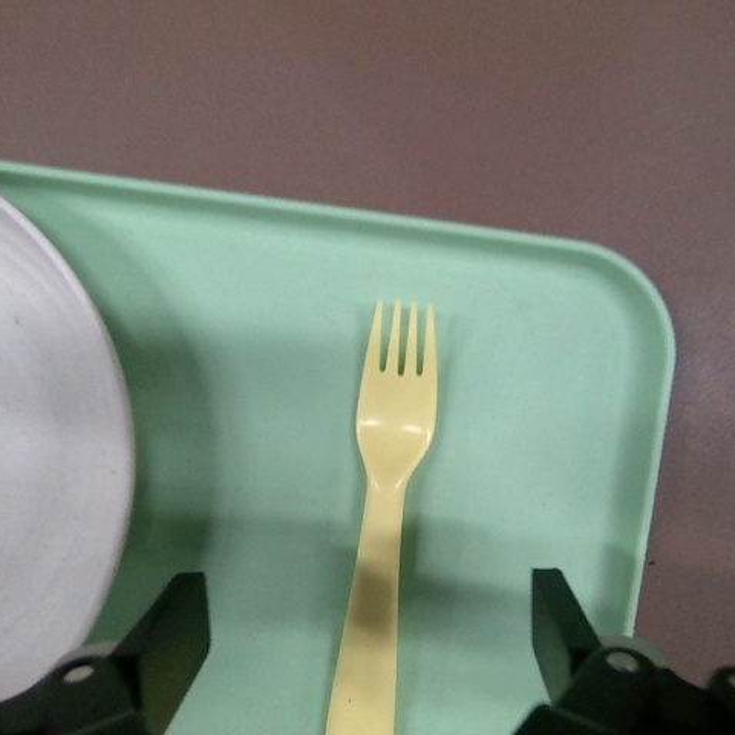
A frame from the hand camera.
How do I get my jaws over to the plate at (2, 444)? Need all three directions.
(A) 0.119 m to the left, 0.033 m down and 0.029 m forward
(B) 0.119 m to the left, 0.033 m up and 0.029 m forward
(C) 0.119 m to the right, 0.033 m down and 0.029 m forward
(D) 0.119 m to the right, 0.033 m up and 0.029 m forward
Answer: B
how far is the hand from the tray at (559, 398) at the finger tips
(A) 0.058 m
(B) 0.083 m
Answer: B
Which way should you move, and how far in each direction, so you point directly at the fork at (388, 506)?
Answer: 0.004 m to the right and 0.014 m up.
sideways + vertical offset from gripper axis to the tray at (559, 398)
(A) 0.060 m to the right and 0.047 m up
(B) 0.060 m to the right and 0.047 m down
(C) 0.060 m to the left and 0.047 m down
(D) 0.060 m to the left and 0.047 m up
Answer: A
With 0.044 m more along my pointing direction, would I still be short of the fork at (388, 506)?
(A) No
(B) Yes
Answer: A
